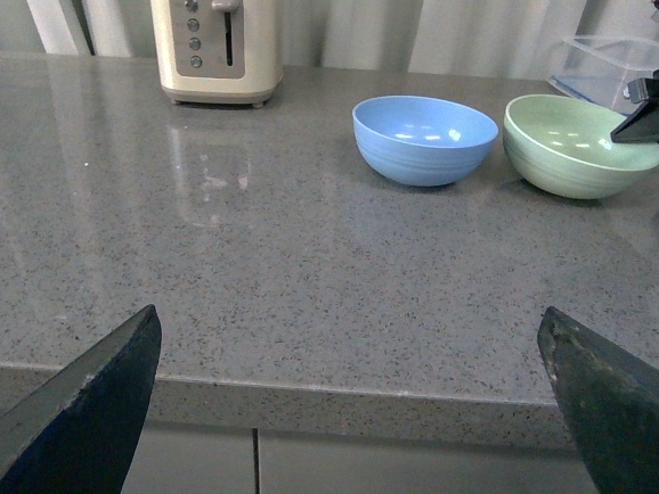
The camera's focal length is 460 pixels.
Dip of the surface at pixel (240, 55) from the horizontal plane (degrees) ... 90
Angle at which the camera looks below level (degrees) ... 35
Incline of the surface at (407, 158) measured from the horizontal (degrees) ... 73
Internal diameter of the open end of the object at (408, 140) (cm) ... 12
